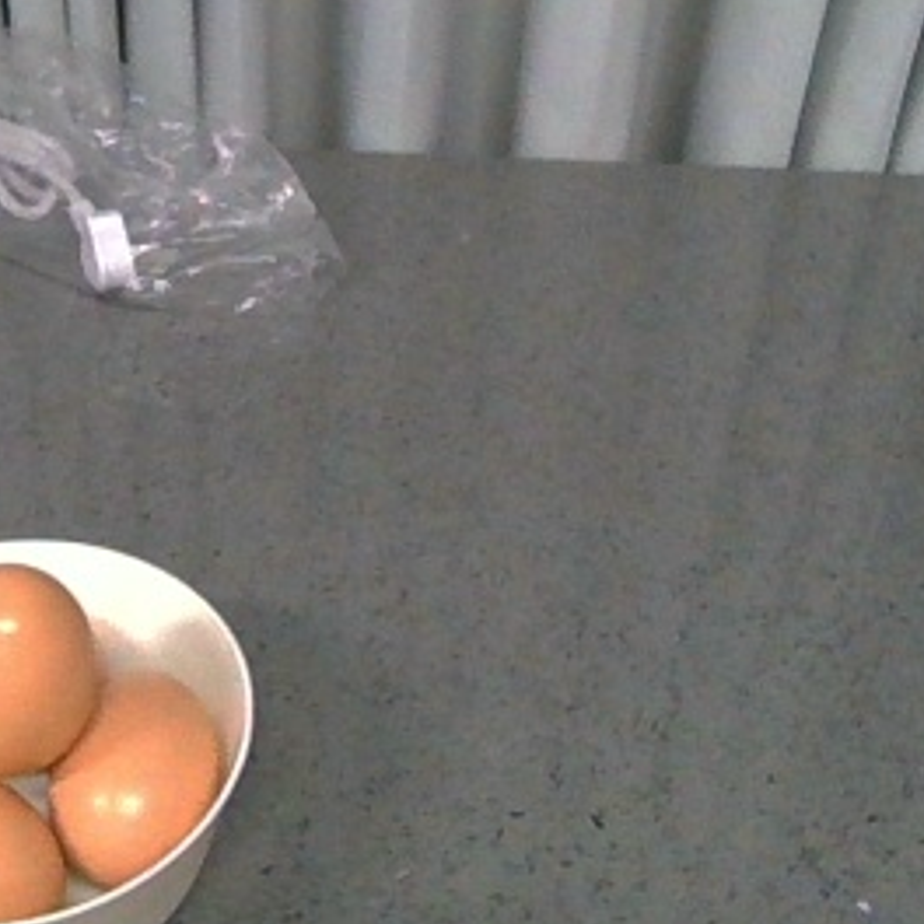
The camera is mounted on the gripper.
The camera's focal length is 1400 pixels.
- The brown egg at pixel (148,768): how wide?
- 0.03 m
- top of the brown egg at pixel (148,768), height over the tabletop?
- 0.04 m
